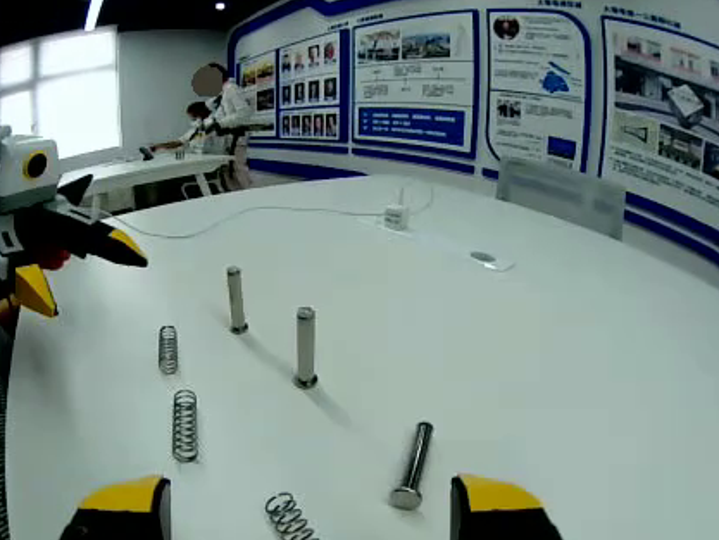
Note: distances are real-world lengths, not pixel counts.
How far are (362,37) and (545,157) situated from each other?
181.0cm

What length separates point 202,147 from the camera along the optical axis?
2.526 m

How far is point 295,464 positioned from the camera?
0.179 m

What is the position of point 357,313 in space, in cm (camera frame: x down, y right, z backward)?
(4.2, -0.1, -35.1)

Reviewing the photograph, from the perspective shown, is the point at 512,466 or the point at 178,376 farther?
the point at 178,376

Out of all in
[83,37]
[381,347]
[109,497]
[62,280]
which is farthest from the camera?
[83,37]

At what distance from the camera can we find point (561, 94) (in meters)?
1.740

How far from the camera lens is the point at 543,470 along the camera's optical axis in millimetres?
180

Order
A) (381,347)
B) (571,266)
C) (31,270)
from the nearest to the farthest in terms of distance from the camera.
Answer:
1. (31,270)
2. (381,347)
3. (571,266)

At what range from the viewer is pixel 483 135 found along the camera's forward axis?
7.279 ft

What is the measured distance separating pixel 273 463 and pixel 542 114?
2.330 meters

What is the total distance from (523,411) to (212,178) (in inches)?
103.83

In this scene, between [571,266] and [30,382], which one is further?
[571,266]

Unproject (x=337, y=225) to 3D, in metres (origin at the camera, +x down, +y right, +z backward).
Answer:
(-0.081, -0.039, -0.648)

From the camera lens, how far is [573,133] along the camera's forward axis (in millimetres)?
1774

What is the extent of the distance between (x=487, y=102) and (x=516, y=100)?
215mm

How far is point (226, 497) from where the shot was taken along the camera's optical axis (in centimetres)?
15.2

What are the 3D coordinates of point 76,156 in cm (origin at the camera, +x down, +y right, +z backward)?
(-153.3, -336.1, -330.0)

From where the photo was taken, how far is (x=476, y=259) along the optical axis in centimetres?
52.3

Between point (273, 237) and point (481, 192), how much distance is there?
2107 mm

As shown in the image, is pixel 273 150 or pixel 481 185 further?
pixel 273 150

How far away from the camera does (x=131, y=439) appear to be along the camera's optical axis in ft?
0.574

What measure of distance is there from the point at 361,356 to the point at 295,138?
3.751 meters
